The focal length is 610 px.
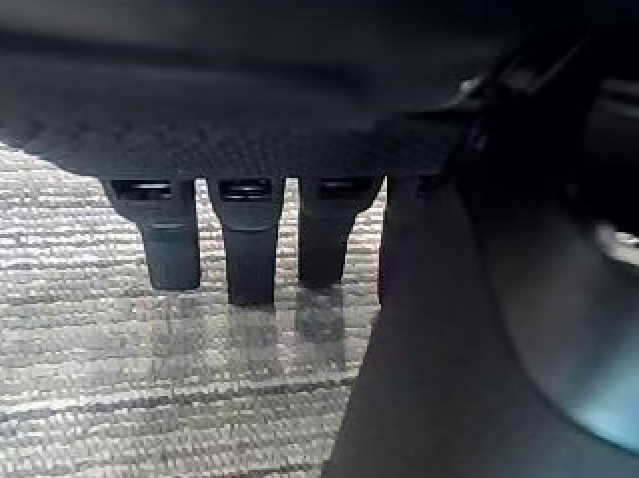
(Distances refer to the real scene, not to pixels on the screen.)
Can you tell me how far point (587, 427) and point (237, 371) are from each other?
0.447 ft

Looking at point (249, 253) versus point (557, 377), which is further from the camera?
point (249, 253)

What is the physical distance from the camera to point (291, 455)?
0.169 metres

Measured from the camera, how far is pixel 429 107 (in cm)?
6.9

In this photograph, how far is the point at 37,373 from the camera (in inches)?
6.59

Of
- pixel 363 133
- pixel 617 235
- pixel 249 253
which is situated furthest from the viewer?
pixel 249 253

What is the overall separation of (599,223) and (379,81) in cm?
2.5

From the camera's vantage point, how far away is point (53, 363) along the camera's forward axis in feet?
0.557

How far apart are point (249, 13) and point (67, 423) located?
144mm

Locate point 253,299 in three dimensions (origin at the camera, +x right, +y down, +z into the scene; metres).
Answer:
(-0.020, 0.018, 0.181)

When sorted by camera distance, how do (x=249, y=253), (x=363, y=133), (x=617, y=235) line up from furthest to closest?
(x=249, y=253) → (x=363, y=133) → (x=617, y=235)

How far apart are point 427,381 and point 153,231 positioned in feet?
0.295

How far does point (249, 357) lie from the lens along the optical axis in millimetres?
182

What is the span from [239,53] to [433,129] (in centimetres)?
3.0

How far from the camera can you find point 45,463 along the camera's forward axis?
0.514 ft

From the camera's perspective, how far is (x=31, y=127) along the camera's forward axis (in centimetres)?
7.2

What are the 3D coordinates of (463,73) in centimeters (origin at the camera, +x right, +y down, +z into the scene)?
(1.4, -1.7, 6.1)

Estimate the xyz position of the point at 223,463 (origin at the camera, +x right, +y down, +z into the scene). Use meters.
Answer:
(-0.026, 0.061, 0.165)

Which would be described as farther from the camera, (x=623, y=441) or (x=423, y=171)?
(x=423, y=171)

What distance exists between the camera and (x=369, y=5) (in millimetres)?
52

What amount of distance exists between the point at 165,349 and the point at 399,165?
115mm

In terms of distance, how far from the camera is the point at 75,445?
0.160m

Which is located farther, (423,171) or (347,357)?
(347,357)
